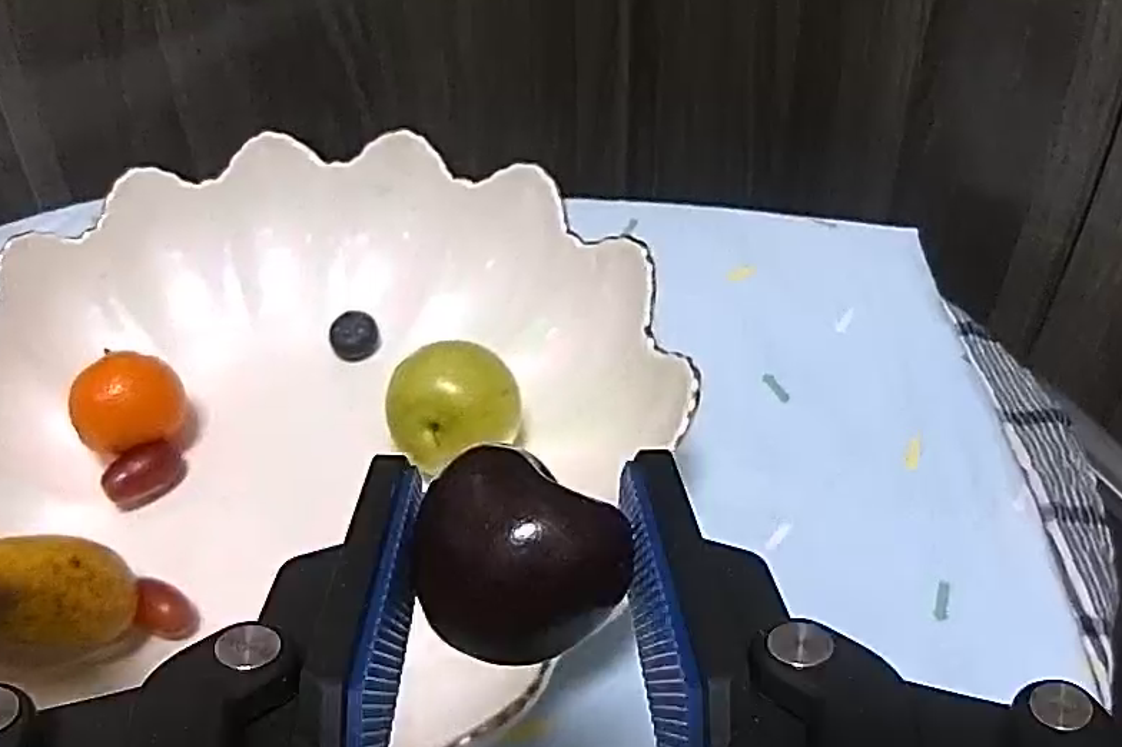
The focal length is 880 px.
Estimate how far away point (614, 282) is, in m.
0.316
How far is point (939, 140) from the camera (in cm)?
41.4
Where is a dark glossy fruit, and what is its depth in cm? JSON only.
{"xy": [518, 573], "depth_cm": 9.8}
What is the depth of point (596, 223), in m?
0.438
